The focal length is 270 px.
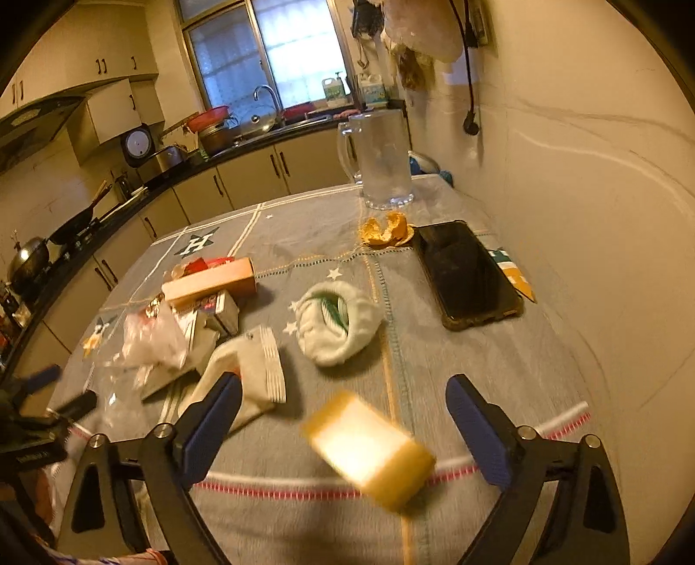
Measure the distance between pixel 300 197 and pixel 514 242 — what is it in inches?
17.68

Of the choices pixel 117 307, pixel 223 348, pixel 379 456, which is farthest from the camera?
pixel 117 307

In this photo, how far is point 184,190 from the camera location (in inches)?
52.81

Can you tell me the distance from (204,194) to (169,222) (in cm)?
27.8

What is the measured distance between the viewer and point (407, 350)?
205 millimetres

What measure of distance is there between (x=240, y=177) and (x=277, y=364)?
1.470m

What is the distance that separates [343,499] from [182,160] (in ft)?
6.250

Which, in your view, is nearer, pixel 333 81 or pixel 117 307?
pixel 117 307

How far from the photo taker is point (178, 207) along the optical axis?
4.584 feet

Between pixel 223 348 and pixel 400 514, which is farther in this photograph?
pixel 223 348

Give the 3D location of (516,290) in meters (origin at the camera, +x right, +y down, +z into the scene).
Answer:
(0.170, -0.009, 0.220)

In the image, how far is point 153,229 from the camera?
3.855ft

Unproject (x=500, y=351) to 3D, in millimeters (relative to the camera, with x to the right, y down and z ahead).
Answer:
(125, 41, 181)

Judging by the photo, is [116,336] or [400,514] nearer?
[400,514]

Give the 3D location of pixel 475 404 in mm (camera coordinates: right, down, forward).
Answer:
(48, 38, 82)

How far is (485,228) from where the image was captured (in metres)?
0.304

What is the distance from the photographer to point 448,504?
0.367ft

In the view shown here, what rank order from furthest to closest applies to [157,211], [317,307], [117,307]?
[157,211] → [117,307] → [317,307]

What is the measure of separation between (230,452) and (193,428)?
0.127 meters

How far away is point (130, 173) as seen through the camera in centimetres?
124.4

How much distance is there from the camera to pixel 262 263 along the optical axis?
0.347 meters

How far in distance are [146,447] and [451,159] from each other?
2.966ft

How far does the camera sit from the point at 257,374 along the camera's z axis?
171mm
